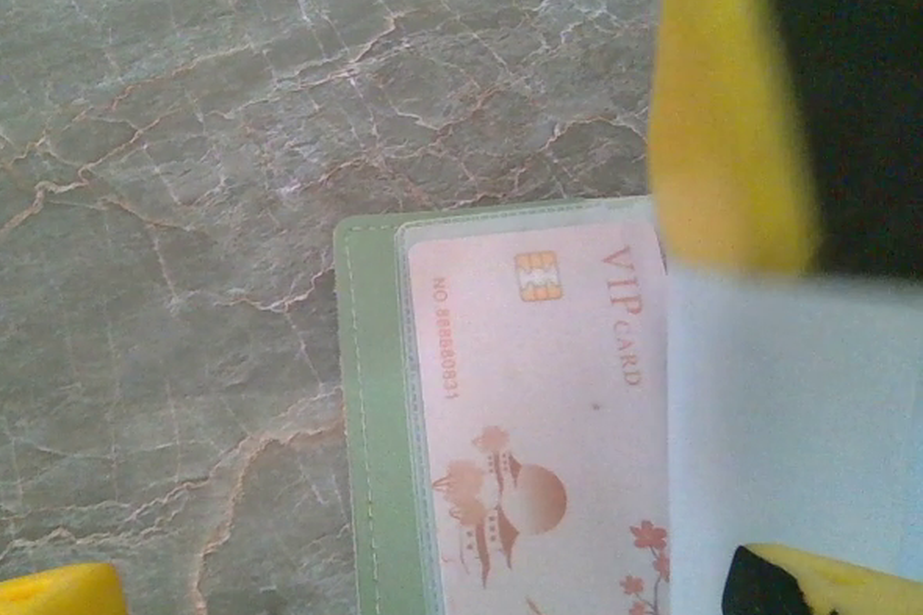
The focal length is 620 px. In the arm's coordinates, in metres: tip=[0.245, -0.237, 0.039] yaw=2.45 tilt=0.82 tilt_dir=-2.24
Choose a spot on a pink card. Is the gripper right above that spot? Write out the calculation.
Pink card: at (538, 334)
Where the gripper would land: (427, 582)
Gap right in the picture ≈ 0.024 m
Gap up in the picture ≈ 0.048 m
Picture right, in the arm's axes = (cos(yaw), sin(yaw)) = (cos(2.45), sin(2.45)) = (-0.770, 0.638)
Picture up, in the arm's axes = (-sin(yaw), cos(yaw)) = (-0.638, -0.770)
Move = gap right * picture right + gap up * picture up = 0.024 * (-0.770, 0.638) + 0.048 * (-0.638, -0.770) = (-0.049, -0.022) m
Goal = tip + move = (0.245, -0.237) + (-0.049, -0.022) = (0.196, -0.259) m
Length of the move = sqrt((-0.049)^2 + (-0.022)^2) = 0.054 m
Lined up (within 0.02 m)? 0.054 >= 0.02, so no
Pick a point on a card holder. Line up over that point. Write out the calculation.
Card holder: at (513, 576)
Where the gripper would land: (427, 582)
Gap right in the picture ≈ 0.016 m
Gap up in the picture ≈ 0.001 m
Picture right, in the arm's axes = (cos(yaw), sin(yaw)) = (cos(2.45), sin(2.45)) = (-0.770, 0.638)
Picture up, in the arm's axes = (-sin(yaw), cos(yaw)) = (-0.638, -0.770)
Move = gap right * picture right + gap up * picture up = 0.016 * (-0.770, 0.638) + 0.001 * (-0.638, -0.770) = (-0.013, 0.009) m
Goal = tip + move = (0.245, -0.237) + (-0.013, 0.009) = (0.232, -0.228) m
Length of the move = sqrt((-0.013)^2 + 0.009^2) = 0.016 m
Lined up to begin with (within 0.02 m)? 0.016 < 0.02, so yes
